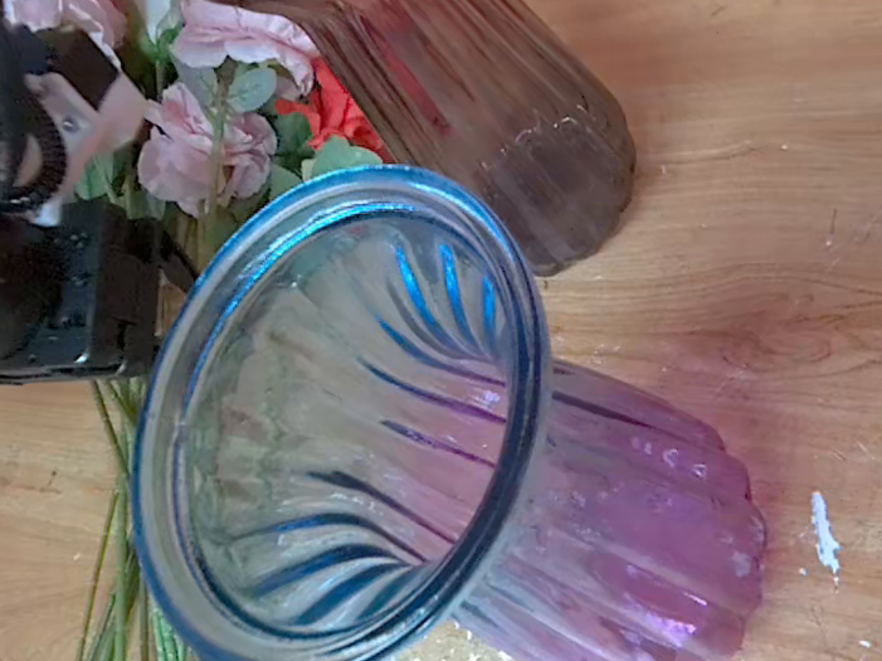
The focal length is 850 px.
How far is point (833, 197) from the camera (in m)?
0.376
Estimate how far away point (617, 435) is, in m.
0.235
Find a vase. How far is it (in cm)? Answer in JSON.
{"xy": [385, 474], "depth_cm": 21.5}
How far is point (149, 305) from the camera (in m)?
0.374
